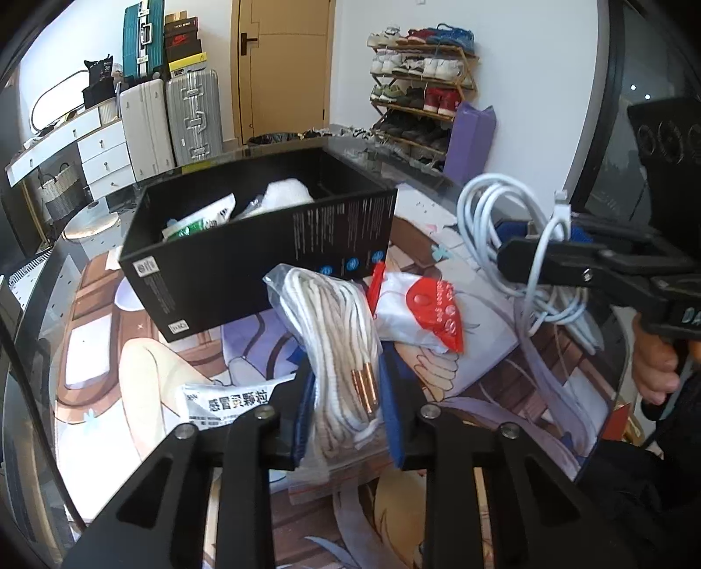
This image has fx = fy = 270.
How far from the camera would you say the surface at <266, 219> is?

5 in

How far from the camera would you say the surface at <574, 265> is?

3 in

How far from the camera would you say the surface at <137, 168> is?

47 in

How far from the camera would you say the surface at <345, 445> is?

4 in

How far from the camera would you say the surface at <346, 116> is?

83 in

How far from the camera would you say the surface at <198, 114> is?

48 in

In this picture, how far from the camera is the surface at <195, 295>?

6 in

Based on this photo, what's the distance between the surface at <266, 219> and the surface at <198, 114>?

69 in

